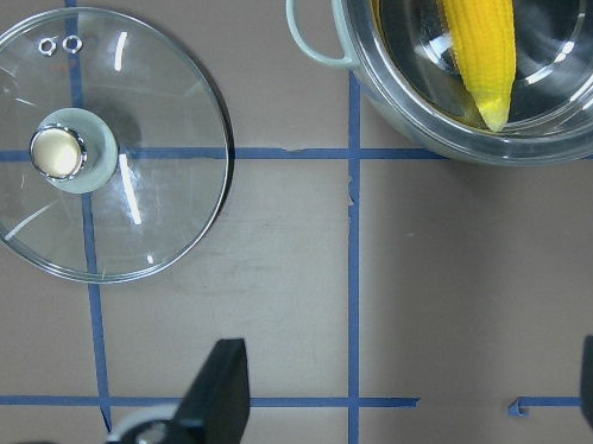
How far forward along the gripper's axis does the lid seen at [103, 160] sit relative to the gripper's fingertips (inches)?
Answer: That'd be 11.9 in.
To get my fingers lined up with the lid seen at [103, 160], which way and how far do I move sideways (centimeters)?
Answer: Probably 23.9 cm to the left.
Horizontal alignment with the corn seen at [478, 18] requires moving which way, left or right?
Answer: Right for the corn seen at [478, 18].
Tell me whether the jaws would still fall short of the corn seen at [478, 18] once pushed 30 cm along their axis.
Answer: No
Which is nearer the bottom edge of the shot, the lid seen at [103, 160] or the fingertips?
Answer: The fingertips are nearer the bottom of the shot than the lid seen at [103, 160].
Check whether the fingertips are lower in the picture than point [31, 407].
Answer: No.
